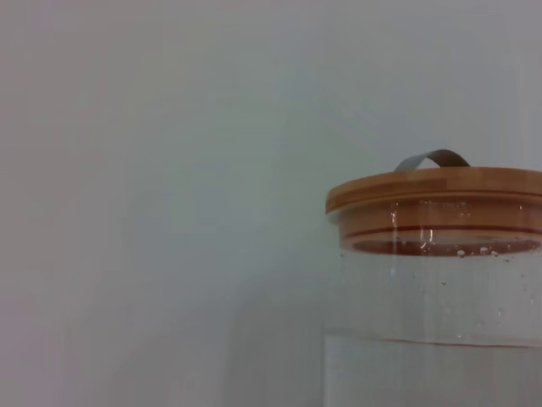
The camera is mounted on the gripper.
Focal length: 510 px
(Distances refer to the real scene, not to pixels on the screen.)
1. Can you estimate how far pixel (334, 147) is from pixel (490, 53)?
~183 millimeters
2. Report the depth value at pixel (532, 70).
The camera is 497 millimeters from pixel (532, 70).
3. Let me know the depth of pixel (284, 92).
455 millimeters.
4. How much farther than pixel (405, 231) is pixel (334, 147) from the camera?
Around 172 millimeters, I think.
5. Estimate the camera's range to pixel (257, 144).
It's roughly 442 millimeters from the lens.
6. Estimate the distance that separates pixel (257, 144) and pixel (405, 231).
Best guess: 193 millimeters.
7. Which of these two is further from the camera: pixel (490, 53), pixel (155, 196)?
Pixel (490, 53), I'd say.
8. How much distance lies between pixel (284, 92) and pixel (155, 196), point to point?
I'd say 145 millimeters.
